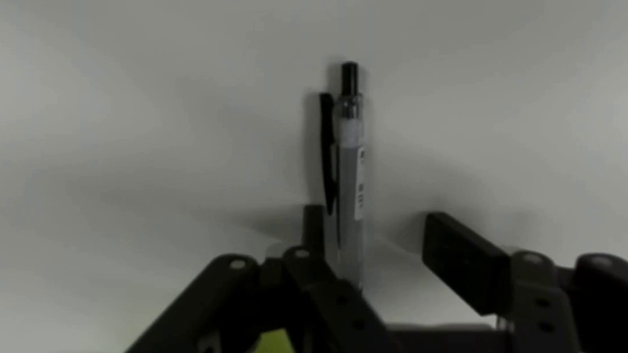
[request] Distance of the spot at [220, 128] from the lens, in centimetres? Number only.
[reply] 15.6
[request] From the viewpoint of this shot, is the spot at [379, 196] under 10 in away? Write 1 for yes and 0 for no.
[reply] 1
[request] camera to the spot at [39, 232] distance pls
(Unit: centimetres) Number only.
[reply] 18.1
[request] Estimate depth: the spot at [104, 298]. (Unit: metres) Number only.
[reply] 0.195
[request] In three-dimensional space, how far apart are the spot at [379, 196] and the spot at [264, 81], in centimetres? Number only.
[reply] 6.1
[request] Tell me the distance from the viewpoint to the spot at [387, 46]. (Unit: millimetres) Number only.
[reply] 140
